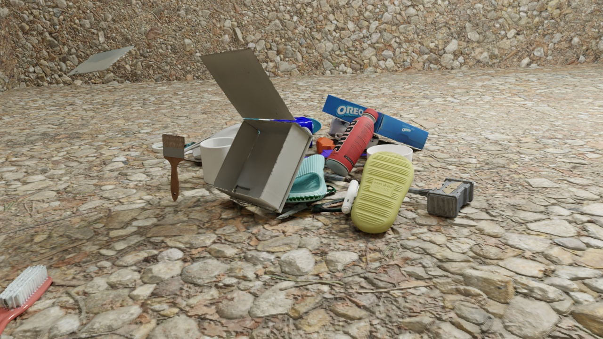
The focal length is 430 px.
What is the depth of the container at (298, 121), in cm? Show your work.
Opposite edges: (274, 119), (311, 146)
Real size across the view ≈ 13.2 cm
Size in pixels = sqrt((311 - 274)^2 + (146 - 119)^2) = 46 px
Distance = focal length * real size / size in pixels = 430 * 13.2 / 46 = 123.4 cm
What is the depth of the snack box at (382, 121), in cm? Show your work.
Opposite edges: (325, 103), (425, 140)
Real size across the view ≈ 29.7 cm
Size in pixels = sqrt((425 - 325)^2 + (140 - 103)^2) = 107 px
Distance = focal length * real size / size in pixels = 430 * 29.7 / 107 = 119.4 cm
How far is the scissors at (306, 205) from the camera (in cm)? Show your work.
Opposite edges: (275, 218), (342, 209)
Real size across the view ≈ 12.8 cm
Size in pixels = sqrt((342 - 275)^2 + (218 - 209)^2) = 68 px
Distance = focal length * real size / size in pixels = 430 * 12.8 / 68 = 80.9 cm
